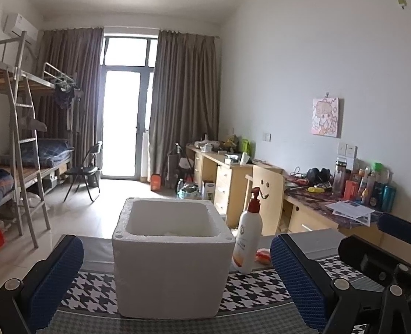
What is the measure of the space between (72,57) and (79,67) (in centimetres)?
24.8

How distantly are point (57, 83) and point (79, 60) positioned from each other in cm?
117.7

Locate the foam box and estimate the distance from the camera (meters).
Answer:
(172,259), 0.286 meters

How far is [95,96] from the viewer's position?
10.746 ft

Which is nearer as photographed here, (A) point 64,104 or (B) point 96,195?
(A) point 64,104

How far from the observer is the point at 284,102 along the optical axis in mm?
2126

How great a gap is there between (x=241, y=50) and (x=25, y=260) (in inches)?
140.84

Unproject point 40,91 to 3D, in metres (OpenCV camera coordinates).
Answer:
(-2.165, -1.035, 2.308)

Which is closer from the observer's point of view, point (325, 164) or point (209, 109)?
point (325, 164)

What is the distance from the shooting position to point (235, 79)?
10.670 feet

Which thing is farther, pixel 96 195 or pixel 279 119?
pixel 96 195

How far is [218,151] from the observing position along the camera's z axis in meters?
3.083

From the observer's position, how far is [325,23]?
141.6cm

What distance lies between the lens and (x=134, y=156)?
3.844m

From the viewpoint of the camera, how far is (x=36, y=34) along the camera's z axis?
2.475 meters

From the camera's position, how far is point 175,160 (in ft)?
11.126

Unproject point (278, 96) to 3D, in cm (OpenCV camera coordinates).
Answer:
(77.9, -72.8, 221.8)

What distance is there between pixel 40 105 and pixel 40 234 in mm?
2579
